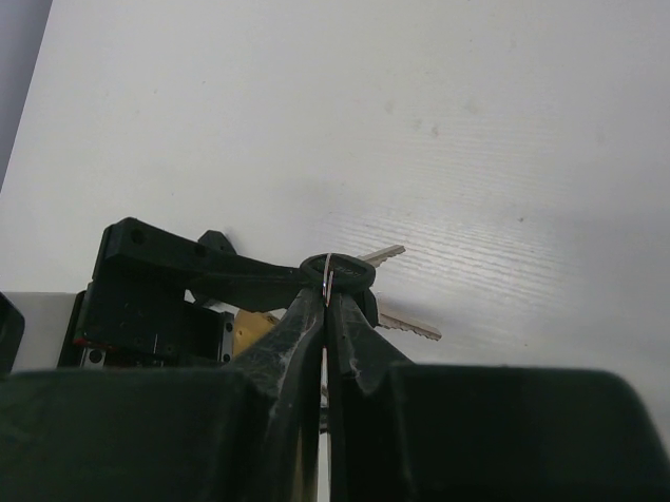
Give me the direct distance from the keys at 362,276 to point 236,244.
Approx. 25.5 centimetres
Please tell me whether point 645,325 or point 236,244 is farther from the camera.
Point 236,244
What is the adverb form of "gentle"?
Gently
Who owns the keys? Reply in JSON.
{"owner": null, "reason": "can't tell from the photo"}
At what distance from the camera does the keys at 362,276 appear?
Approx. 15.8 centimetres
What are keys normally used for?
Opening and closing locks
For the log: distance between point 547,269 and point 280,331?
Approx. 23.1 centimetres
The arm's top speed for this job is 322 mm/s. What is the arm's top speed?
The arm's top speed is 322 mm/s.
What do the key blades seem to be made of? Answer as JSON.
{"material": "metal"}
